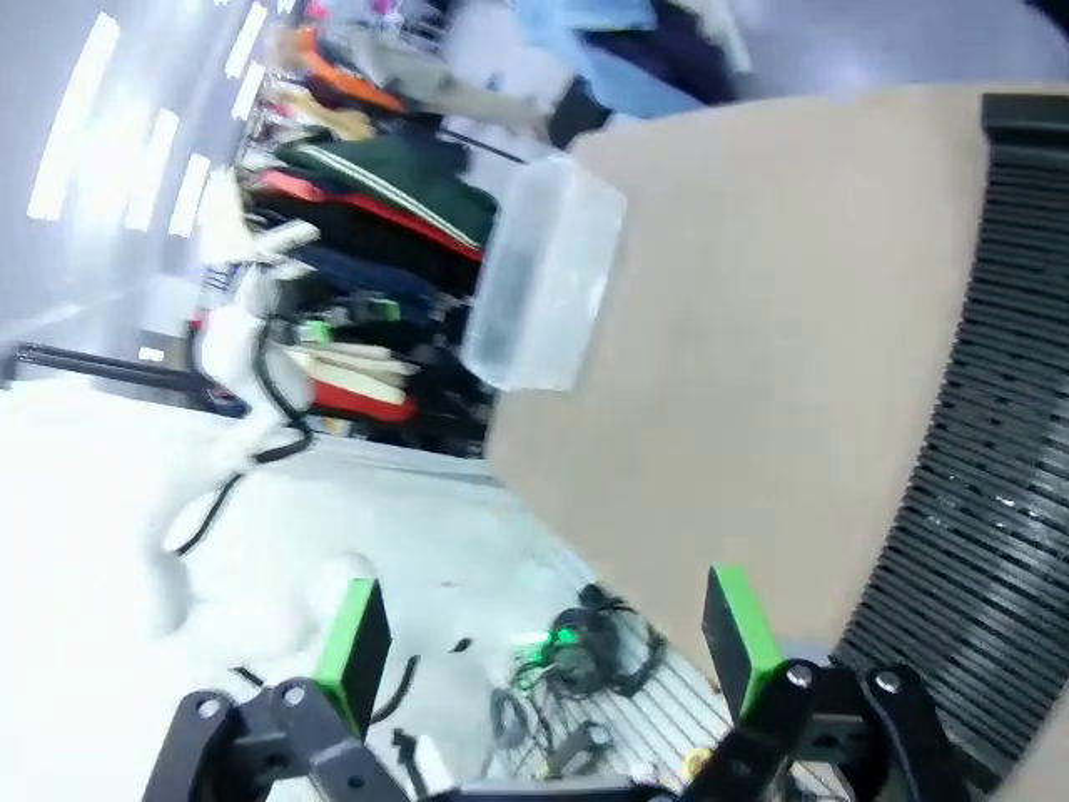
line length the tub @ (543, 294) to the rack @ (984, 487): 55.7 cm.
the tub actual length: 30.7 cm.
far object the tub vs the rack: The tub.
